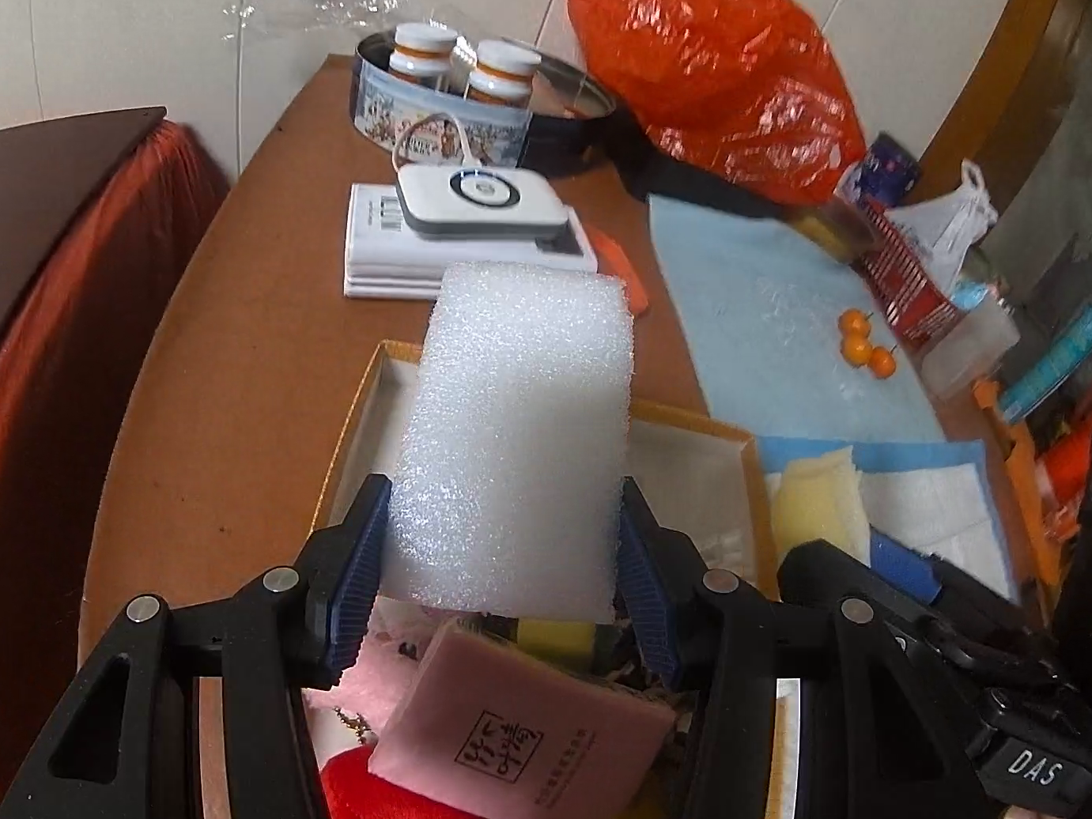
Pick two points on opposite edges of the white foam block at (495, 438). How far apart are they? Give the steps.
Actual size ≈ 5.1 cm
Opposite edges: (405, 430), (626, 451)
Apparent size = sqrt((626 - 405)^2 + (451 - 430)^2) = 222 px
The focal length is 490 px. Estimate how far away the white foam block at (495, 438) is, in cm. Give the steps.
Distance = focal length * actual size / apparent size = 490 * 5.1 / 222 = 11.3 cm
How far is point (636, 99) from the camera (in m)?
0.398
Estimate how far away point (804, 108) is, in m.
0.362
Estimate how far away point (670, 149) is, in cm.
42.7
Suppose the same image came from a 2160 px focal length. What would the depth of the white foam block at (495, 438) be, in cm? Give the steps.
Distance = focal length * actual size / apparent size = 2160 * 5.1 / 222 = 49.6 cm
